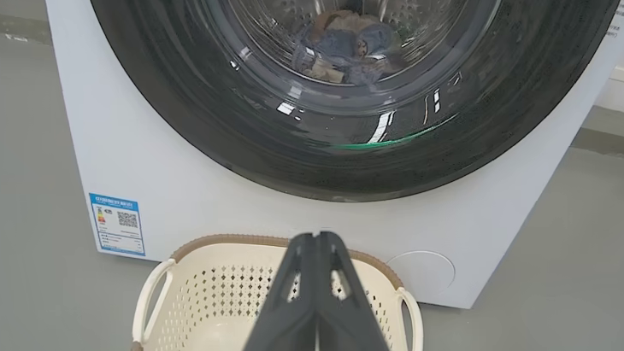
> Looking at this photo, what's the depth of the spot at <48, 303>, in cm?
Its depth is about 55.7 cm.
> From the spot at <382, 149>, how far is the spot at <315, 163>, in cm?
That's roughly 7.2 cm.
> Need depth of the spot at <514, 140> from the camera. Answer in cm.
Close to 40.8 cm.
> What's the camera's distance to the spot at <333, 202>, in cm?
Roughly 51.7 cm.
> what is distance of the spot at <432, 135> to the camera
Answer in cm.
Roughly 41.9 cm.
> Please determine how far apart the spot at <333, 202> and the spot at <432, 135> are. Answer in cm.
Somewhere around 15.5 cm.
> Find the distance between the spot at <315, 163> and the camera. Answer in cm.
I'd say 44.5 cm.
